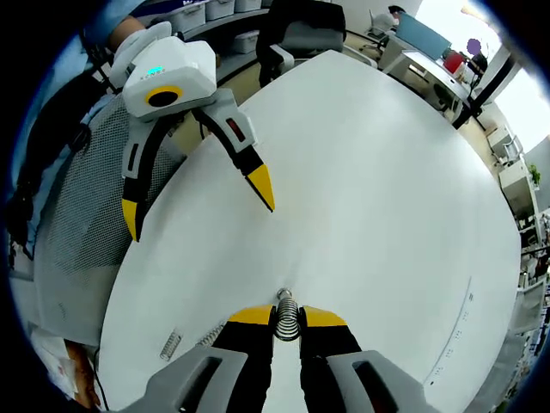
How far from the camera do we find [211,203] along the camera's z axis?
22.6cm

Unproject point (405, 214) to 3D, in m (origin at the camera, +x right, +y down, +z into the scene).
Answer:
(0.191, -0.006, 0.239)

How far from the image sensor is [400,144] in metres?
0.278

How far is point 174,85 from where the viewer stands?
2.98 inches

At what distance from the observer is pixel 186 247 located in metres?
0.209

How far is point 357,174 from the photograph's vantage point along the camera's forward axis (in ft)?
0.822

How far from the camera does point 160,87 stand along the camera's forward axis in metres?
0.071

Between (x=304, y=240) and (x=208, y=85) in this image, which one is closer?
(x=208, y=85)

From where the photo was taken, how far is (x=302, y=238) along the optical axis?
22.1cm

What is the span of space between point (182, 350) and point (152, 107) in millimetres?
275

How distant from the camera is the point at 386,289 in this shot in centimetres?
20.8

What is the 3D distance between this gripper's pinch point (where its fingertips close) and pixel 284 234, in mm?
105

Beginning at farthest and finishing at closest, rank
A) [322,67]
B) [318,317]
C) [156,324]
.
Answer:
[322,67]
[156,324]
[318,317]

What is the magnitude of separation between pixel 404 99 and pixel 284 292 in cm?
54.2

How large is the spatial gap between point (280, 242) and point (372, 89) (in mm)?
429

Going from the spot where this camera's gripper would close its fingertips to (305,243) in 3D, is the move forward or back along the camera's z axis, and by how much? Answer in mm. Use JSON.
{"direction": "forward", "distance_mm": 94}

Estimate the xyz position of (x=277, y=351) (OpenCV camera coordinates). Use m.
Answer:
(-0.007, 0.163, 0.182)

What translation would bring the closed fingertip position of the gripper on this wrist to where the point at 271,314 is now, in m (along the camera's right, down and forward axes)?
(-0.010, -0.008, -0.034)

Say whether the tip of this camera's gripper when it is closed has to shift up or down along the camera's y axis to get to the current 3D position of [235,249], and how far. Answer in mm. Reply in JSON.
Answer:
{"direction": "up", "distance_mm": 24}

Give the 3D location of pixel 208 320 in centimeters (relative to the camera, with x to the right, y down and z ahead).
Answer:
(-9.2, 12.6, 18.7)

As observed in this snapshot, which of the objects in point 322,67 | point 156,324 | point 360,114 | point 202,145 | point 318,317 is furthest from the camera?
point 322,67

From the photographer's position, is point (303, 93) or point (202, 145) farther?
point (303, 93)

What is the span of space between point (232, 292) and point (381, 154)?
1.014ft

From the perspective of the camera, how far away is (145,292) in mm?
187

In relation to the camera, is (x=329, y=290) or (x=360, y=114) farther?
(x=360, y=114)

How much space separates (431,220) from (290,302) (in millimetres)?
288

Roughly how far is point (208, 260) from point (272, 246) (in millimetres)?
82
